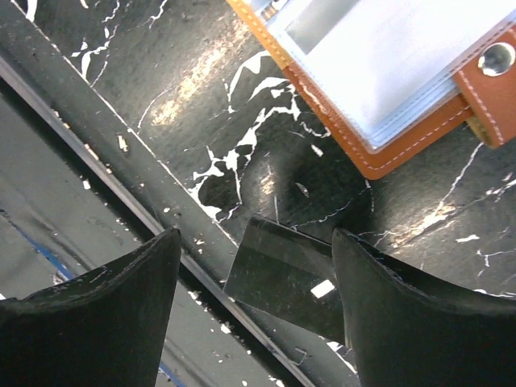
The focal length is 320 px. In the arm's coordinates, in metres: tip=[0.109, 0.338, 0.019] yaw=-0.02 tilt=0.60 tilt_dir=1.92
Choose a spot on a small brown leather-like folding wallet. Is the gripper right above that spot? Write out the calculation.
Small brown leather-like folding wallet: pixel (391, 72)
Going straight down, the gripper lands at: (263, 228)
Offset right in the image ≈ 0.051 m
Offset up in the image ≈ 0.071 m
Image right, in the arm's axes = (cos(yaw), sin(yaw)) = (cos(-0.02), sin(-0.02)) = (1.000, -0.020)
Image up, in the arm's axes = (-sin(yaw), cos(yaw)) = (0.020, 1.000)
Move = offset right × image right + offset up × image up = 0.051 × (1.000, -0.020) + 0.071 × (0.020, 1.000) = (0.052, 0.070) m
Target = tip + move = (0.109, 0.338) + (0.052, 0.070) = (0.161, 0.408) m
Length of the move = √(0.052² + 0.070²) = 0.087 m
Lined up (within 0.02 m)? 0.087 ≥ 0.02, so no
